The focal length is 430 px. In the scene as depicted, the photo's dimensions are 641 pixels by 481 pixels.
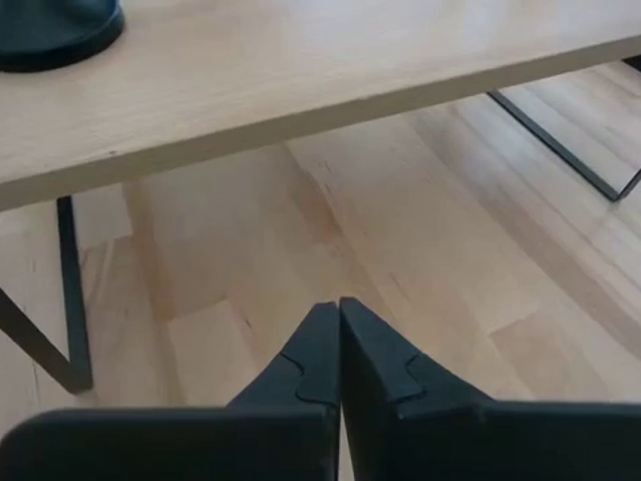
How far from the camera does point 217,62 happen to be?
7.26 inches

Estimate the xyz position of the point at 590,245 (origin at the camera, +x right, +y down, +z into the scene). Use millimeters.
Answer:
(194, 3, 319)

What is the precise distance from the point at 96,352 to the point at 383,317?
6.89 inches

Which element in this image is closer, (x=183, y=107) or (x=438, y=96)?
(x=183, y=107)

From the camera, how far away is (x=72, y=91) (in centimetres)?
16.3

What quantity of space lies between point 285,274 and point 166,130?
0.155 meters

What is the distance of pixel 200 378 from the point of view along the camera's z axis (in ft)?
0.795

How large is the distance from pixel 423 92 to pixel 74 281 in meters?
0.241

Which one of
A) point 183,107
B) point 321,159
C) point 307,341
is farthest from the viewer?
point 321,159

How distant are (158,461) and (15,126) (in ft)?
0.528

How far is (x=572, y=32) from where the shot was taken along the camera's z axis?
21.1 cm

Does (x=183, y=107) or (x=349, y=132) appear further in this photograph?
(x=349, y=132)

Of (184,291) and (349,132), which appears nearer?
(184,291)

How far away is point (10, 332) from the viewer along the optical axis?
0.174 metres

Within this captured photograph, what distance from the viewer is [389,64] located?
0.187m

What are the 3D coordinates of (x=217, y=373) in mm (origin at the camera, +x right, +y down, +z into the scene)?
(-60, 76, 244)

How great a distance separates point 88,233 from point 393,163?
0.243m

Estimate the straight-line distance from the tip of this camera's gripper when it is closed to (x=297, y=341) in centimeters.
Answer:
3.3

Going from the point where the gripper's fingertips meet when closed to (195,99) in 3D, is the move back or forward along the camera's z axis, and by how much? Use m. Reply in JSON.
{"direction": "forward", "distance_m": 0.056}

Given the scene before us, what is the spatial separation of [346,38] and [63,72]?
0.407 feet

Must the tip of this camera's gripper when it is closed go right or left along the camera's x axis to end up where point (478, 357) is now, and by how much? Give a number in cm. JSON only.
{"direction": "right", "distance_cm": 8.9}

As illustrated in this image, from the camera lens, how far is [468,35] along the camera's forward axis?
0.207m

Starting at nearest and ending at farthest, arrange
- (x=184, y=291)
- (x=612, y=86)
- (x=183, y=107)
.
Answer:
(x=183, y=107)
(x=184, y=291)
(x=612, y=86)

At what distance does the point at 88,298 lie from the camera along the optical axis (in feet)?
0.885

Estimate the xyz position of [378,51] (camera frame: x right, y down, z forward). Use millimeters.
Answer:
(26, -84, 194)

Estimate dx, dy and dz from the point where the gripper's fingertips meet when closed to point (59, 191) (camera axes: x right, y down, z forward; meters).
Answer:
(-0.093, -0.035, 0.031)

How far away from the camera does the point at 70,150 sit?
142mm
